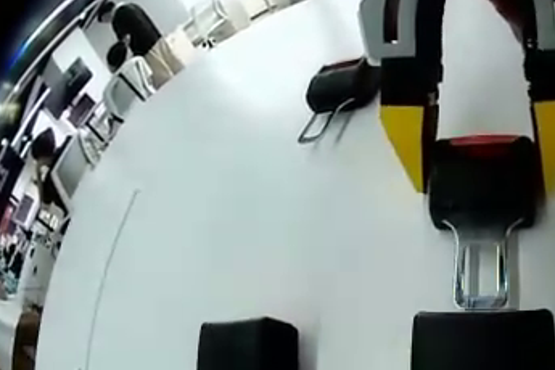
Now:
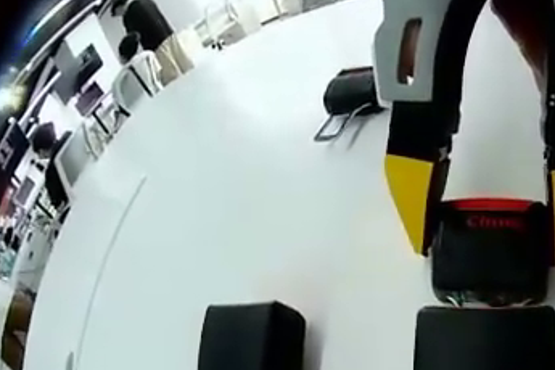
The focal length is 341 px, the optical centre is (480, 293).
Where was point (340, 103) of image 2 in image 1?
[323, 100]
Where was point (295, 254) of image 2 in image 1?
[286, 261]
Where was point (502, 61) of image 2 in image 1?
[492, 44]
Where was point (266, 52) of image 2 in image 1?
[253, 48]
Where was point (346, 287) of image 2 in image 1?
[337, 292]
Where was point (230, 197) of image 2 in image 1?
[221, 202]
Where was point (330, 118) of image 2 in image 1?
[314, 116]
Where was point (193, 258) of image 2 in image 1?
[189, 267]
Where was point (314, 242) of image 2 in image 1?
[304, 246]
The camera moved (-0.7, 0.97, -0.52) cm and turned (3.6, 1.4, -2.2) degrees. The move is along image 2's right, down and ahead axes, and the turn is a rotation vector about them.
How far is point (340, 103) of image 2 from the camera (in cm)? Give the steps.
In image 1: (323, 100)
Lens distortion: too large to triangulate
Depth ≈ 20.0 cm
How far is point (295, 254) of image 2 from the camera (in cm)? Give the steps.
In image 1: (286, 261)
Lens distortion: too large to triangulate
Depth ≈ 16.6 cm
